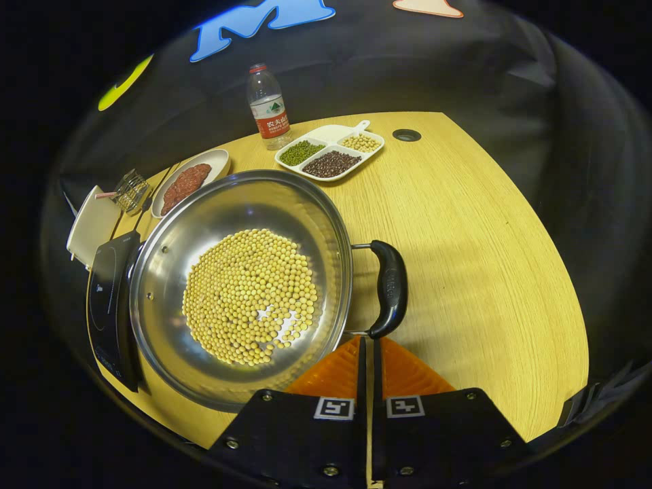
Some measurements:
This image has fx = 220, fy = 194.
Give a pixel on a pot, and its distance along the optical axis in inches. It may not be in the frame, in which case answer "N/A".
(238, 288), 8.7 inches
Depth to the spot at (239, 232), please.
Around 10.4 inches.
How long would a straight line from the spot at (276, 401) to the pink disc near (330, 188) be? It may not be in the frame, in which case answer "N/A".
N/A
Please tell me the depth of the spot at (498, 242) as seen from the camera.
Around 7.4 inches.
